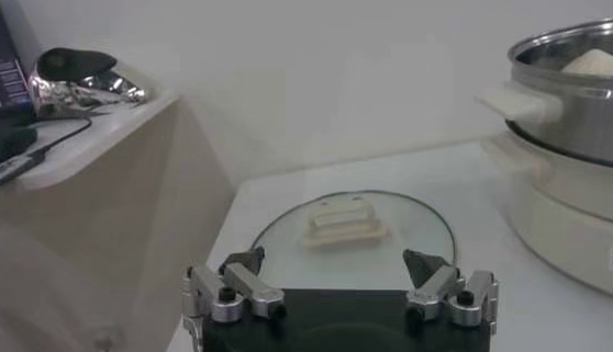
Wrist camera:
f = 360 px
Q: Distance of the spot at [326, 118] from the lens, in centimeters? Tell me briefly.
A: Roughly 69.2 centimeters.
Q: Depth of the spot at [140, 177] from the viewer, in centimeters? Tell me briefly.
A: Looks like 77.5 centimeters.
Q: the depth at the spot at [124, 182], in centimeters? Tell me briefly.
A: Approximately 78.2 centimeters.
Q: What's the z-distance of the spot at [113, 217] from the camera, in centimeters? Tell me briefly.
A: 82.2 centimeters.
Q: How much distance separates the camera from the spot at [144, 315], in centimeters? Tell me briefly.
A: Depth: 95.3 centimeters.
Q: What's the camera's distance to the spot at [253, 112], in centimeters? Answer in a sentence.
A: Its depth is about 69.8 centimeters.
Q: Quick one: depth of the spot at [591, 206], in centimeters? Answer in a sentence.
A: It's roughly 31.5 centimeters from the lens.
